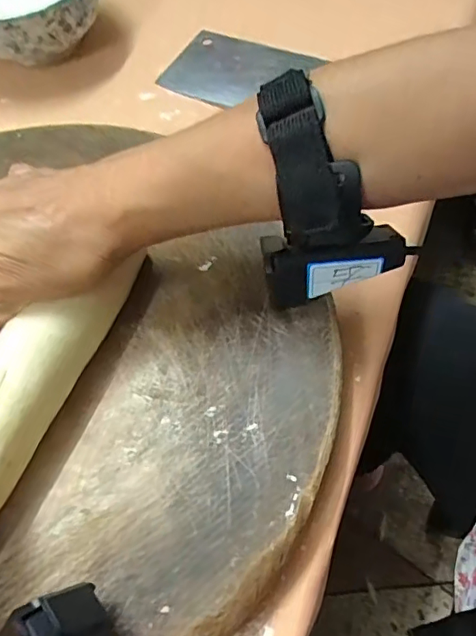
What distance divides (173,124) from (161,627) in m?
0.367

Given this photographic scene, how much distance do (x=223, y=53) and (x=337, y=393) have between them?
13.62 inches

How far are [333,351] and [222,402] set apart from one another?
0.214 feet

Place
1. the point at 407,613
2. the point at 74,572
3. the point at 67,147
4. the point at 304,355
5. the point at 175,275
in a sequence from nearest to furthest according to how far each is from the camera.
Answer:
the point at 74,572
the point at 304,355
the point at 175,275
the point at 67,147
the point at 407,613

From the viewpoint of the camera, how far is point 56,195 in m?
0.254

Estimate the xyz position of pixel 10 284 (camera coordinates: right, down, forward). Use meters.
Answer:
(-0.097, -0.014, 0.245)

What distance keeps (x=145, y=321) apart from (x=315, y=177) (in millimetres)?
134

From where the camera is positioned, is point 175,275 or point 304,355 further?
point 175,275

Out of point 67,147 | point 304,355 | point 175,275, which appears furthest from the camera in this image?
point 67,147

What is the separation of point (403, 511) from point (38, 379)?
85.4cm

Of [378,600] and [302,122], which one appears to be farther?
[378,600]

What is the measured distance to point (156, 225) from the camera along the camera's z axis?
24.8 cm

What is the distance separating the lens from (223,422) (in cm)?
27.1

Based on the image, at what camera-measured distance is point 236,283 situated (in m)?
0.314

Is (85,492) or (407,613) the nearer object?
(85,492)

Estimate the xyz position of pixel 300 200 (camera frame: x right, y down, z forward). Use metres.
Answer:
(0.027, -0.049, 0.225)

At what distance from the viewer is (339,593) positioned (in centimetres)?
87.8

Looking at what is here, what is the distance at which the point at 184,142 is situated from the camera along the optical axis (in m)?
0.240

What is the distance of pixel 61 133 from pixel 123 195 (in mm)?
185

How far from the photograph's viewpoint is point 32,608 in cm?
19.2

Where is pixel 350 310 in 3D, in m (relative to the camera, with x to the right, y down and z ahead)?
(0.074, -0.004, 0.338)

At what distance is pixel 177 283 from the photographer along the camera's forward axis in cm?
31.8

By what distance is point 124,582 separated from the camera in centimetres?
23.9
